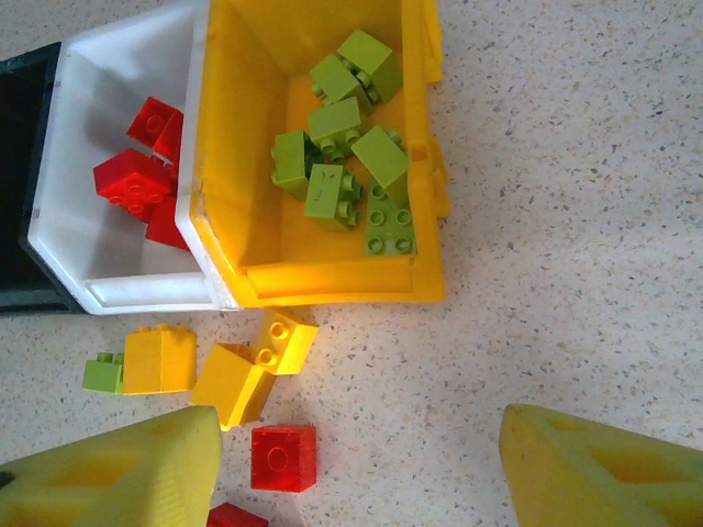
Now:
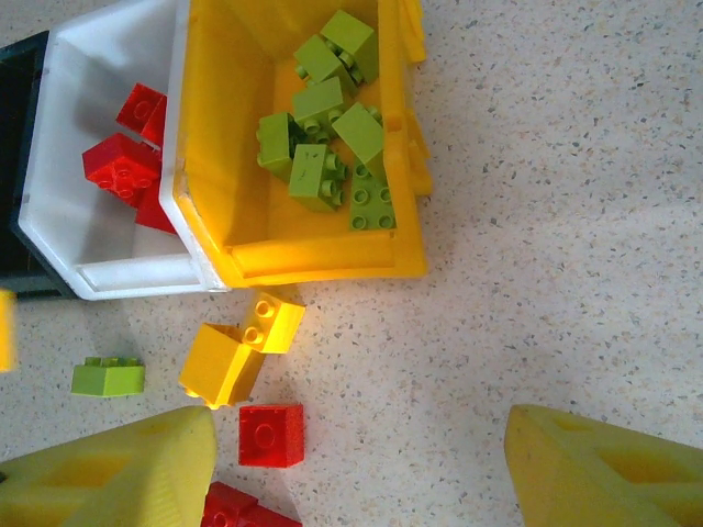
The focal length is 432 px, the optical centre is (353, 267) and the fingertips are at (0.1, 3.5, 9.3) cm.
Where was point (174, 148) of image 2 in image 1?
[190, 168]
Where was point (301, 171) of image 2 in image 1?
[317, 192]
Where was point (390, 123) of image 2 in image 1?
[415, 151]
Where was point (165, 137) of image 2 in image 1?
[181, 157]
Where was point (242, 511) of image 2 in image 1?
out of view
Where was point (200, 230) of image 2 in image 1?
[216, 250]
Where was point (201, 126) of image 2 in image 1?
[218, 146]
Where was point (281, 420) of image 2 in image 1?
[294, 444]
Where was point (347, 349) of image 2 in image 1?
[361, 371]
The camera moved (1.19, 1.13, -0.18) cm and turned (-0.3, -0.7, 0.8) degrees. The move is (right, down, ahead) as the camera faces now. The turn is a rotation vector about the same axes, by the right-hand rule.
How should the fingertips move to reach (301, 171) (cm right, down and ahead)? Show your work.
In image 1: (317, 192)
Lens distortion: small
Corrected for the turn = (317, 192) rotated by (0.3, 0.7, -0.8) degrees = (321, 190)
Parallax in x = 321 - 301 = 20 px
Pixels from centre = 321 - 353 = -32 px
Depth = (focal length * move right - pixels from centre * move ahead) / parallax = (432 * 1.19 - (-32) * (-0.18)) / 20 = (514.08 - 5.76) / 20 = 508.32 / 20 = 25.4 cm
Right of the camera = (x - centre x) * depth / focal length = (301 - 353) * 25.4 / 432 = -3.1 cm
Down from the camera = (y - centre y) * depth / focal length = (171 - 267) * 25.4 / 432 = -5.6 cm
From the fingertips = (right, down, depth) - fingertips = (-3.1, -5.6, 25.4) - (0.1, 3.5, 9.3) = (-3.2, -9.1, 16.1) cm
Between the fingers? no
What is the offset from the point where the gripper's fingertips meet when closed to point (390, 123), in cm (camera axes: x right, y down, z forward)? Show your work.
In image 1: (415, 151)
Lens distortion: small
Corrected for the turn = (415, 151) rotated by (0.3, 0.7, -0.8) degrees = (419, 147)
Parallax in x = 419 - 390 = 29 px
Pixels from centre = 419 - 353 = 66 px
Depth = (focal length * move right - pixels from centre * move ahead) / parallax = (432 * 1.19 - 66 * (-0.18)) / 29 = (514.08 - (-11.88)) / 29 = 525.96 / 29 = 18.1 cm
Right of the camera = (x - centre x) * depth / focal length = (390 - 353) * 18.1 / 432 = 1.6 cm
Down from the camera = (y - centre y) * depth / focal length = (123 - 267) * 18.1 / 432 = -6.0 cm
From the fingertips = (right, down, depth) - fingertips = (1.6, -6.0, 18.1) - (0.1, 3.5, 9.3) = (1.5, -9.5, 8.8) cm
Between the fingers? no
